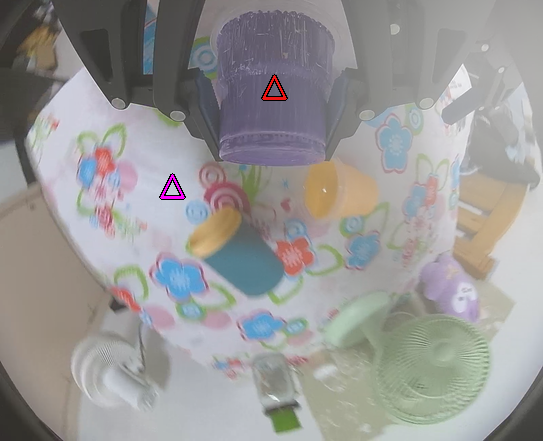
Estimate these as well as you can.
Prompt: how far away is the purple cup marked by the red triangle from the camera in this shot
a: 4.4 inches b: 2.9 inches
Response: b

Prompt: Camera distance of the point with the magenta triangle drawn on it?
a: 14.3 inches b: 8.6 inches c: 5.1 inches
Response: b

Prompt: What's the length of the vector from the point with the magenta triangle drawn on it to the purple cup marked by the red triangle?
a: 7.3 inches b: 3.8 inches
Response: a

